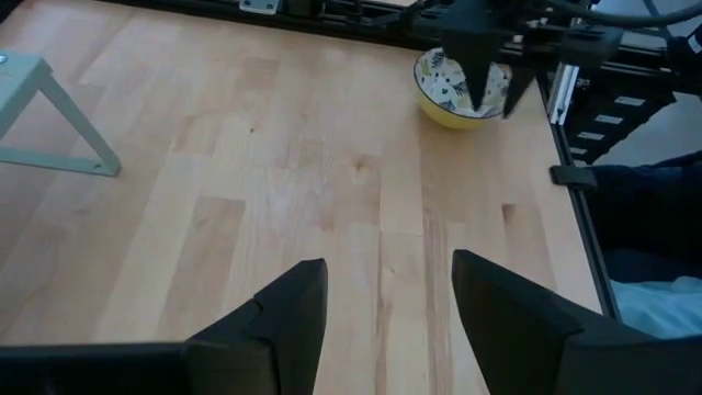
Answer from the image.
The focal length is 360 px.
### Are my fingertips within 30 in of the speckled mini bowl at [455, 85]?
yes

